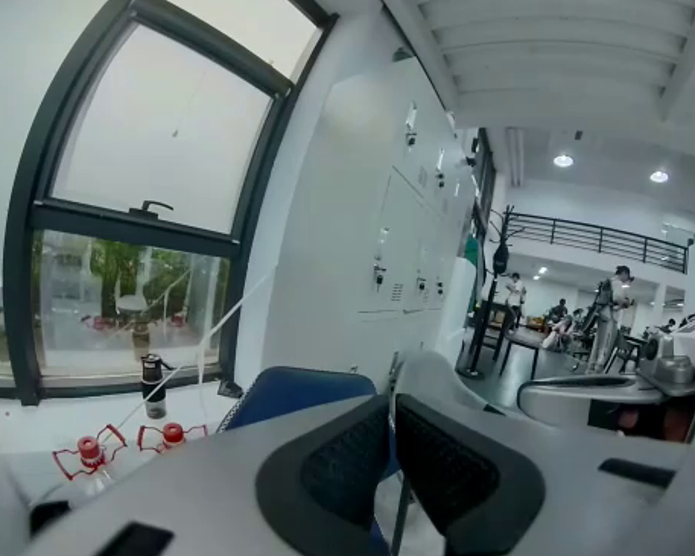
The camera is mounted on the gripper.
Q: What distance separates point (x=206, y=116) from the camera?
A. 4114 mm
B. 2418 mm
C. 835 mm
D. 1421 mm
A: C
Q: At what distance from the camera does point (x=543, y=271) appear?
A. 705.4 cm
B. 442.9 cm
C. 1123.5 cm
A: B
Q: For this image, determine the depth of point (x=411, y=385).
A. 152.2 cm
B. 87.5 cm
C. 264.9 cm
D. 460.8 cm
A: B
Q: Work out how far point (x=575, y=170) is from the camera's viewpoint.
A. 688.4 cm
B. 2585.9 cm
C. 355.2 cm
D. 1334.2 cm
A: C
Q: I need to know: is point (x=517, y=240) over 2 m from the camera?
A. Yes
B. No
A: A
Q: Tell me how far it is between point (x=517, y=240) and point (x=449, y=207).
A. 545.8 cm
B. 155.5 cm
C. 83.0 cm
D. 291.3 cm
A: A
